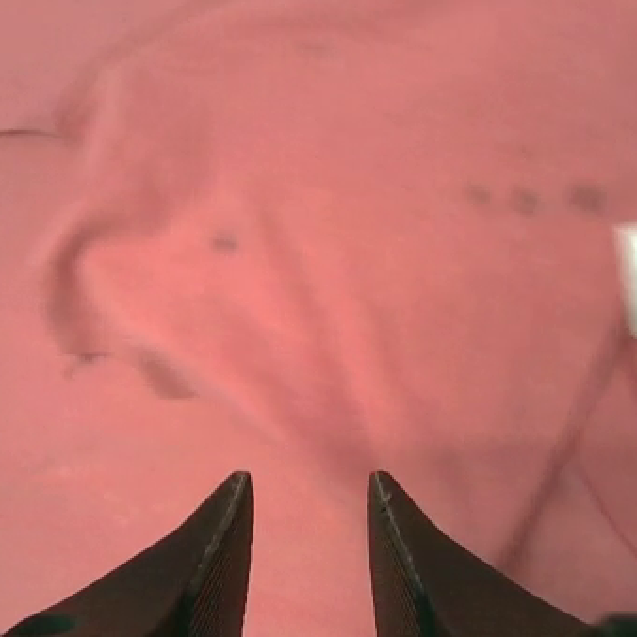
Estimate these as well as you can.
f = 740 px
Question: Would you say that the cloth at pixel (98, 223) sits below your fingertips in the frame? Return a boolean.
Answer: False

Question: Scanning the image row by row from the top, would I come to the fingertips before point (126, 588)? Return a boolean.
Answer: True

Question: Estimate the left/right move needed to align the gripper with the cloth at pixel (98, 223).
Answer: Left: 0.078 metres

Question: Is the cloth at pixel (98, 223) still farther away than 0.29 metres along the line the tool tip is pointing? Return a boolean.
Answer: False

